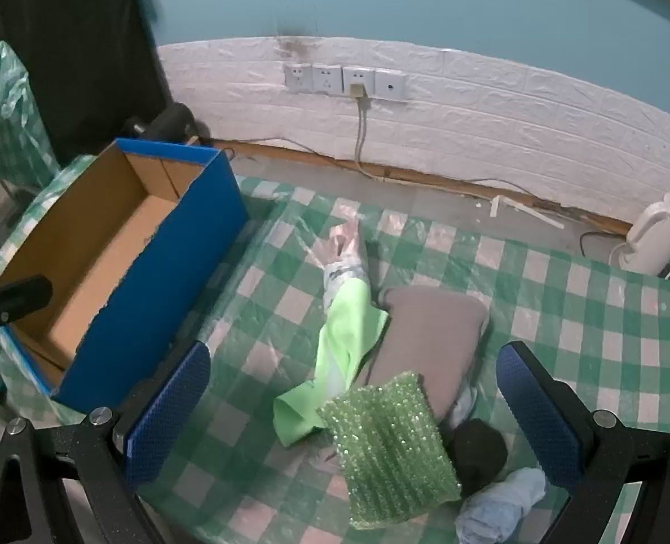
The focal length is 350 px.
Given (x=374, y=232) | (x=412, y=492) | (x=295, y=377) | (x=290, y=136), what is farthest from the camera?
(x=290, y=136)

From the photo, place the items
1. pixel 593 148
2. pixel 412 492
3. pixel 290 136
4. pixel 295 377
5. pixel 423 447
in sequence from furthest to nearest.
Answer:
1. pixel 290 136
2. pixel 593 148
3. pixel 295 377
4. pixel 423 447
5. pixel 412 492

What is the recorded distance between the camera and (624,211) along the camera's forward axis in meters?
0.76

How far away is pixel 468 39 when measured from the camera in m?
0.60

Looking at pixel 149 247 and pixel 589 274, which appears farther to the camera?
pixel 589 274

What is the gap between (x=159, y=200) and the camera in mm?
493

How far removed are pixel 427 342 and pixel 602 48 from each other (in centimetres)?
75.1

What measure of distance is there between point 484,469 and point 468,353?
0.10m

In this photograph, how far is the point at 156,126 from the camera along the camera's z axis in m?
0.95

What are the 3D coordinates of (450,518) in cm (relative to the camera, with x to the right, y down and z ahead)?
(9.7, 21.9, 23.6)

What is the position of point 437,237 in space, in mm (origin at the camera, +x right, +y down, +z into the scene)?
(119, -40, 391)

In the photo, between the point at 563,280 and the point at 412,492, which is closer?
the point at 412,492

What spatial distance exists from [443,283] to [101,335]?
34.8 centimetres

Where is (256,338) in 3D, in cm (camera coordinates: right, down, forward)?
(-7.9, 6.7, 34.1)

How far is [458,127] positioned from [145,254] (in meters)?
0.80

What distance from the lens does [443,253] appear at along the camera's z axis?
385 mm

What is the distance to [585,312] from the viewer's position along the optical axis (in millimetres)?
329

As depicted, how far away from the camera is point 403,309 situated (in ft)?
1.09

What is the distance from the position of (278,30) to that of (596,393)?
99.5 centimetres

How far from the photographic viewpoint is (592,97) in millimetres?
569

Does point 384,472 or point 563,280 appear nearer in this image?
point 384,472

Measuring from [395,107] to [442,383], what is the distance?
77.9cm

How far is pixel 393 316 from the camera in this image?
33.0 centimetres
